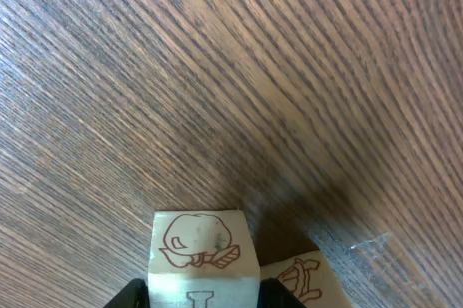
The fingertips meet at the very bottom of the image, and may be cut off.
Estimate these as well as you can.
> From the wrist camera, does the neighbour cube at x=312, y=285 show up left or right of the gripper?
Right, that's it.
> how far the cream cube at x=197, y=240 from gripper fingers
1.6 cm from the fingertips.
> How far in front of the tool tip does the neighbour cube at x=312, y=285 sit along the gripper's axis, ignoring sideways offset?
1.3 cm.
